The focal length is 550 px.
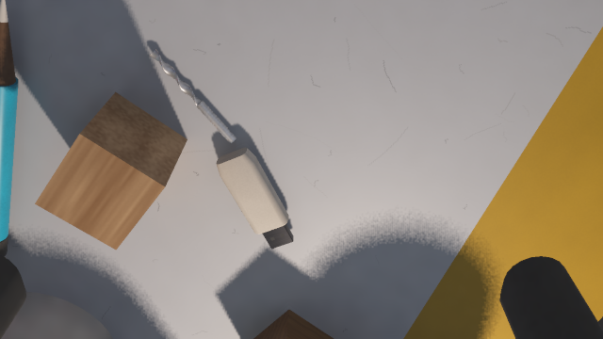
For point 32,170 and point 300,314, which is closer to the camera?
point 32,170

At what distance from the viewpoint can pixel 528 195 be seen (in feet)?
0.851

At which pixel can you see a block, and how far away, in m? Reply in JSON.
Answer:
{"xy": [113, 171], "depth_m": 0.211}

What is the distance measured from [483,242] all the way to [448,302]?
0.141 ft

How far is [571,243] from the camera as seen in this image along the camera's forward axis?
273 mm

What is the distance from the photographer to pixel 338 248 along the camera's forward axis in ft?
0.909

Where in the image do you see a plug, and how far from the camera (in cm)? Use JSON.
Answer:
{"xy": [255, 196], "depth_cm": 25.2}

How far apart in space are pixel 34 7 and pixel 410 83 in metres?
0.157

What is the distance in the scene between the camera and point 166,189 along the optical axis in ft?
0.863

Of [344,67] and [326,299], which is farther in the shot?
[326,299]

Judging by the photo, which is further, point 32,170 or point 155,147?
point 32,170

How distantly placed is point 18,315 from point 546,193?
0.895 ft

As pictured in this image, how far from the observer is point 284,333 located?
0.286 meters

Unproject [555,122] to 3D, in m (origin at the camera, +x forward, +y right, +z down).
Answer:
(0.240, 0.112, -0.021)

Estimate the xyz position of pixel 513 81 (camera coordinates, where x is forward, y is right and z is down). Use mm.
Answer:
(229, 89, -37)

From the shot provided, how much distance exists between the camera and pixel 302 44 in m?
0.225

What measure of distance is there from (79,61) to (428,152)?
15.7 cm

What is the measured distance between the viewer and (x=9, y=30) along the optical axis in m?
0.226

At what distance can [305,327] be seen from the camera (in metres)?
0.298
